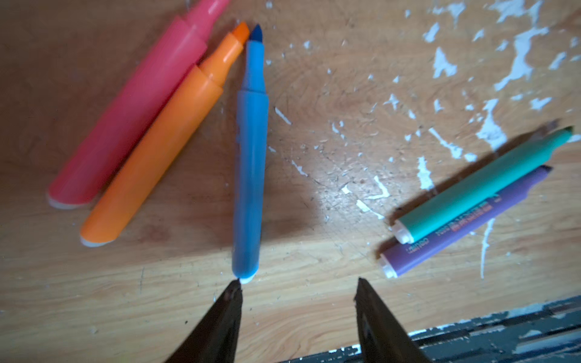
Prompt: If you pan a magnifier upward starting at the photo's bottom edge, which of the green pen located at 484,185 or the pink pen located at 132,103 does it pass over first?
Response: the green pen

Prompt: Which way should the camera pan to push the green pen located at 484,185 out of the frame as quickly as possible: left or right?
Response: left

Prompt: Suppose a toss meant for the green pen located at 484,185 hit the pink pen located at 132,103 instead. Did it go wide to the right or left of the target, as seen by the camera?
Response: left

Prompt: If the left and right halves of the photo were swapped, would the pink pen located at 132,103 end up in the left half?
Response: no

